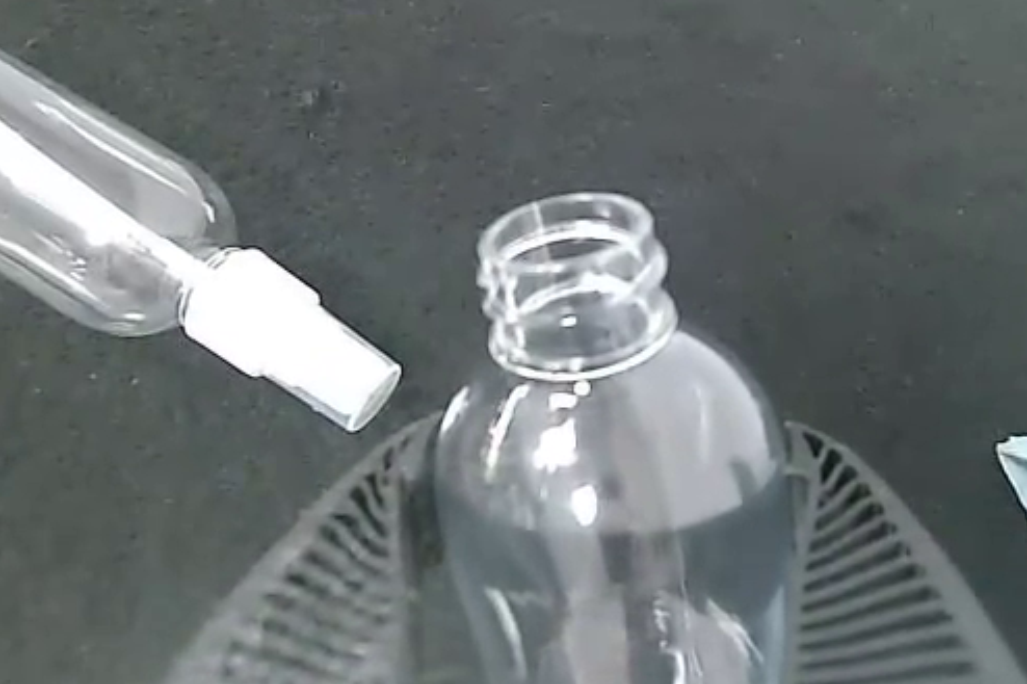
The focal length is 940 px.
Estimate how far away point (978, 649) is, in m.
0.095
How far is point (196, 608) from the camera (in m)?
0.187
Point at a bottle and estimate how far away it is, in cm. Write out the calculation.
Pixel: (94, 219)
Endpoints: (115, 334), (207, 178)
Apparent span = sqrt((207 - 115)^2 + (334 - 178)^2) = 181 px
True span: about 3.8 cm
Distance = focal length * true span / apparent span = 940 * 3.8 / 181 = 19.7 cm
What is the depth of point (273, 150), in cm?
23.6
